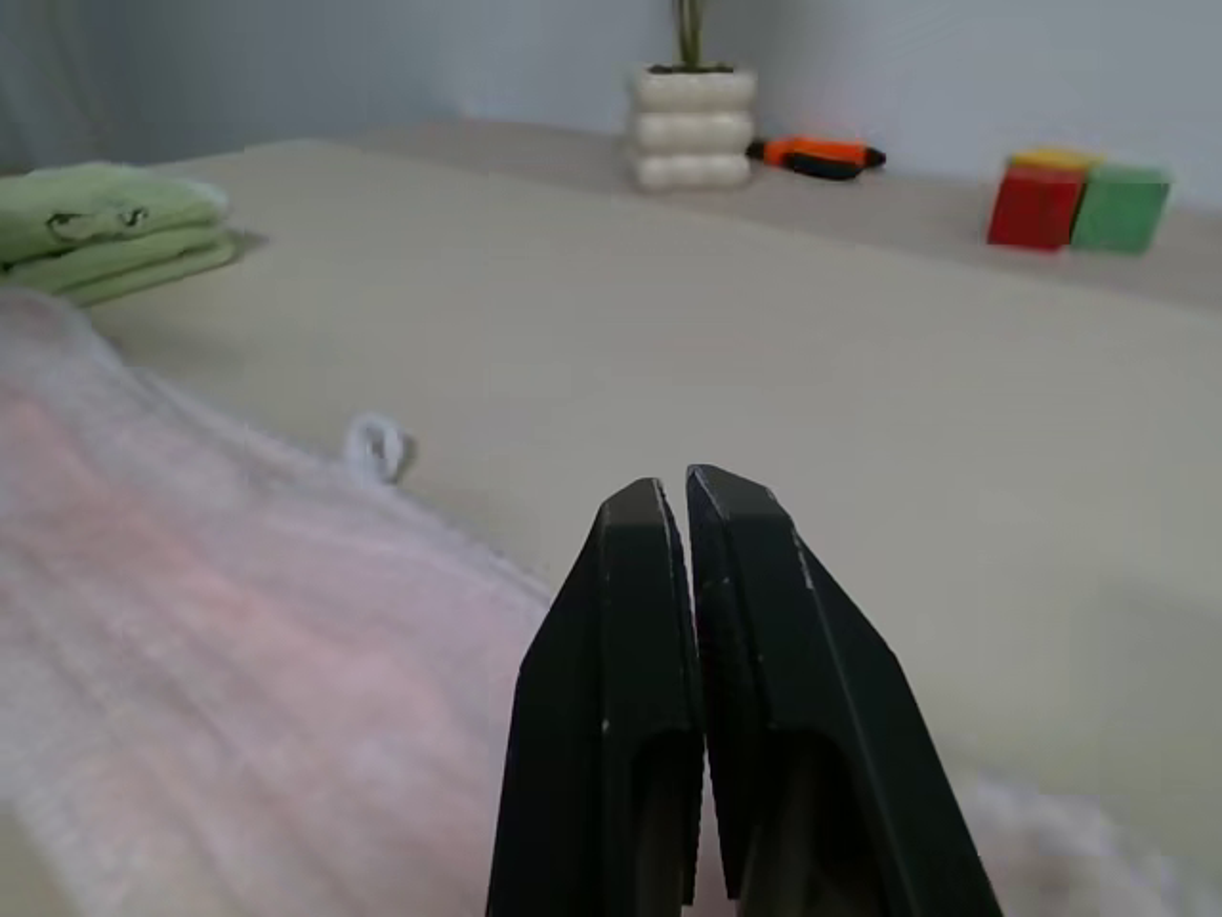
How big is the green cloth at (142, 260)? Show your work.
True size ≈ 10.5 cm
Opposite edges: (38, 288), (233, 236)
Size in the image = √((233 - 38)² + (288 - 236)²) = 202 px
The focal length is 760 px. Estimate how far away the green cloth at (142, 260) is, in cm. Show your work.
Depth = focal length × true size / size in the image = 760 × 10.5 / 202 = 39.5 cm
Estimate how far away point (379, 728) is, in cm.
15.7
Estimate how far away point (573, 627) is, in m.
0.071
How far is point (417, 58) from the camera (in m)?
0.865
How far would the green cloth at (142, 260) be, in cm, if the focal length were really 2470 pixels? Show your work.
Depth = focal length × true size / size in the image = 2470 × 10.5 / 202 = 128.4 cm
